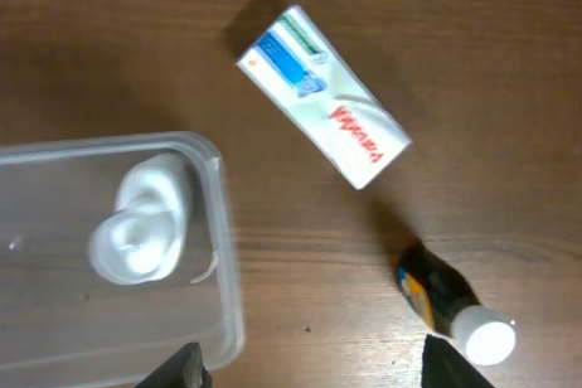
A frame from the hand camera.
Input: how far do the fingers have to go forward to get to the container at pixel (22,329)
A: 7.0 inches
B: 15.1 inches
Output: A: 7.0 inches
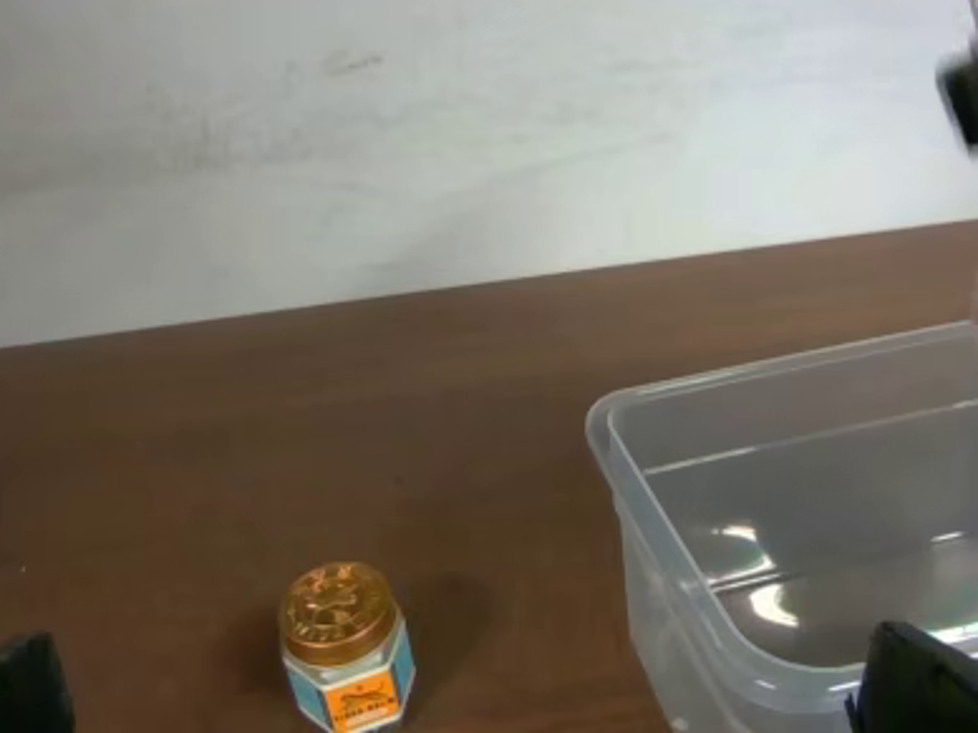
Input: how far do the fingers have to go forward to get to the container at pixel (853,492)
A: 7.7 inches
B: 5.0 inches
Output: A: 7.7 inches
